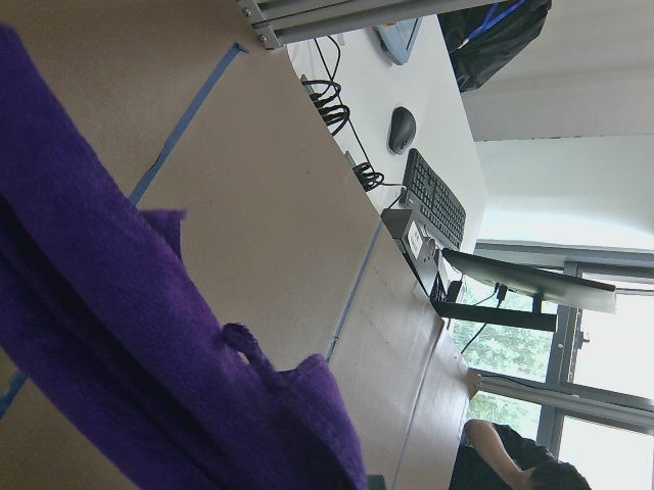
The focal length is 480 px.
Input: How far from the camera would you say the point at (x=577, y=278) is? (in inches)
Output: 34.2 inches.
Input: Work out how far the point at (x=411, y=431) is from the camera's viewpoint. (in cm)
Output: 102.0 centimetres.
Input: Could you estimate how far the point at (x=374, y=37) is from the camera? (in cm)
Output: 95.4 centimetres.
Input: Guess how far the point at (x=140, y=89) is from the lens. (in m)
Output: 0.418 metres.
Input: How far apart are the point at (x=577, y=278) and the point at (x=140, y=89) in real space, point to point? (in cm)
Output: 79.2 centimetres.
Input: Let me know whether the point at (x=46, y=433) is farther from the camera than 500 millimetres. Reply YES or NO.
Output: NO.
